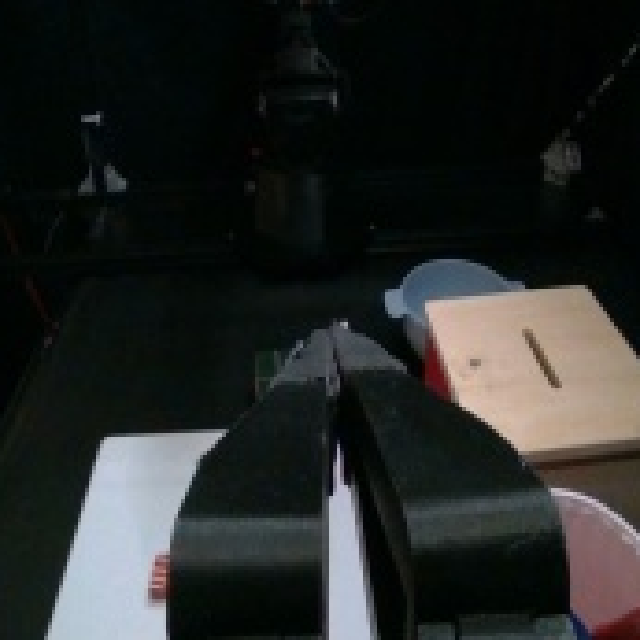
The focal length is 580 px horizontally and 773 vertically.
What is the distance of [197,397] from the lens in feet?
2.04

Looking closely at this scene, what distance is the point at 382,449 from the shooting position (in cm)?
9.1

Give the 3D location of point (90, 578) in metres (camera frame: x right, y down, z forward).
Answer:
(-0.184, 0.155, 0.465)

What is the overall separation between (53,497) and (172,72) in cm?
55.6

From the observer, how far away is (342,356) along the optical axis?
0.12m

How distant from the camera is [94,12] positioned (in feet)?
2.83

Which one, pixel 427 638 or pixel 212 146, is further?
pixel 212 146

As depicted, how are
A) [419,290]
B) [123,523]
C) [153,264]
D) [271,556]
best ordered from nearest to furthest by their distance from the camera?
[271,556] < [123,523] < [419,290] < [153,264]

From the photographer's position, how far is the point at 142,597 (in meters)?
0.45

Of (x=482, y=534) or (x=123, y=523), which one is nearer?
(x=482, y=534)

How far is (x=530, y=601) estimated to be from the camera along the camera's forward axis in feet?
0.24

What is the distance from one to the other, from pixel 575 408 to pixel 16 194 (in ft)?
2.94

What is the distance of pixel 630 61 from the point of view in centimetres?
78.1

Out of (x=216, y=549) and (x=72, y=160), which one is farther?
(x=72, y=160)

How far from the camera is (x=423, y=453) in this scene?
89mm

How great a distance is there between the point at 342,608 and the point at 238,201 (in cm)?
59.7

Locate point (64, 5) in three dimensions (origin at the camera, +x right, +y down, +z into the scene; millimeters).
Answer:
(-388, -359, 854)

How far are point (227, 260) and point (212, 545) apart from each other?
766mm

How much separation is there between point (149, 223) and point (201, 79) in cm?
19.1

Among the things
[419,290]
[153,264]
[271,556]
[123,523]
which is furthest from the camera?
[153,264]

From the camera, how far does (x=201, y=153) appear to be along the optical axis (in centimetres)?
94.5

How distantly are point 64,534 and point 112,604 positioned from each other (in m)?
0.08

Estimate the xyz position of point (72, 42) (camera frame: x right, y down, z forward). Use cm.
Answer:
(-38.4, -32.3, 87.4)
